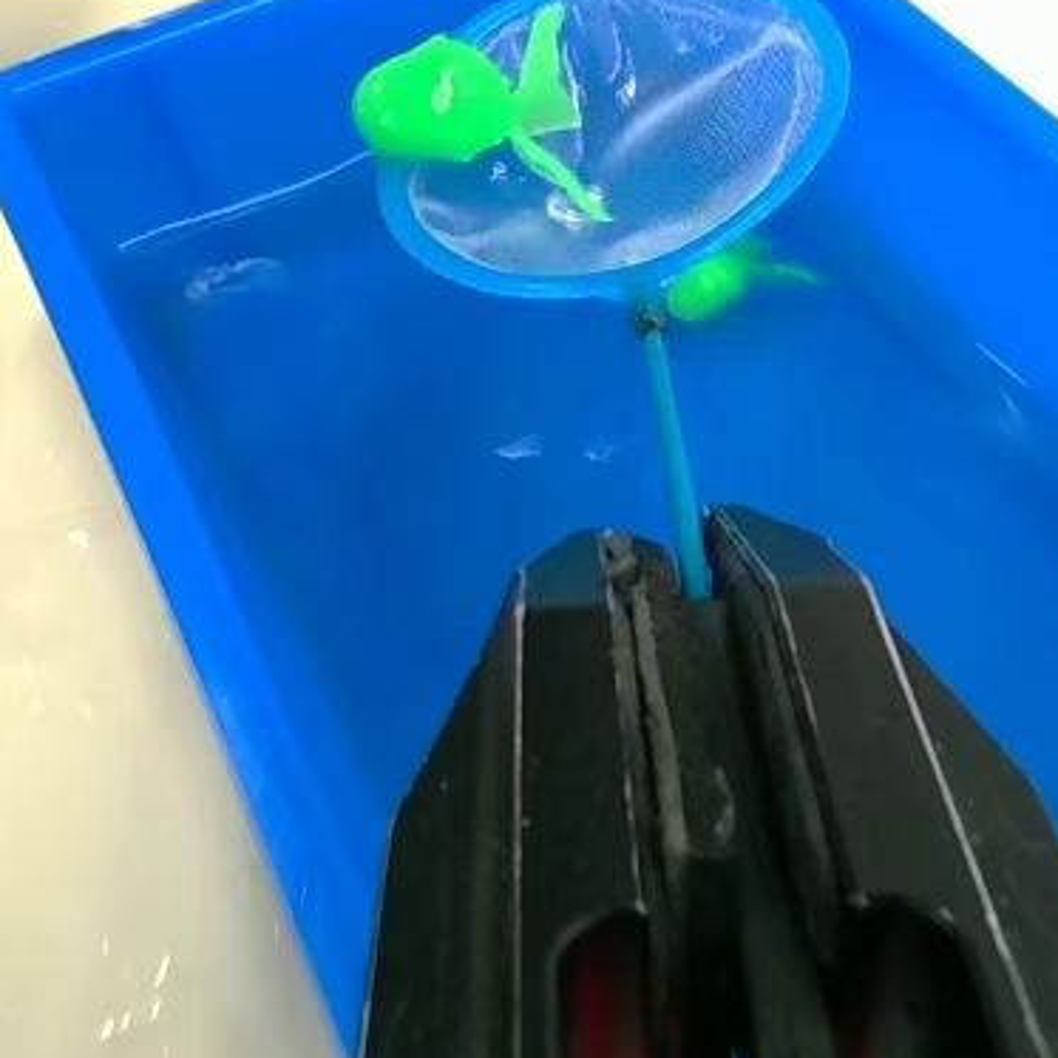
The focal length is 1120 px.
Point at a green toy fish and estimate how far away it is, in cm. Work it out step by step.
Position in the image: (435, 103)
Endpoints: (388, 156), (576, 113)
Apparent size = √((576 - 388)² + (156 - 113)²) = 193 px
Physical size ≈ 3.3 cm
Distance = focal length × physical size / apparent size = 1120 × 3.3 / 193 = 19.2 cm
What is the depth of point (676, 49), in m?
0.181
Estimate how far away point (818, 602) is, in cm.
7.1
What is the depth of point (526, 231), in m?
0.174
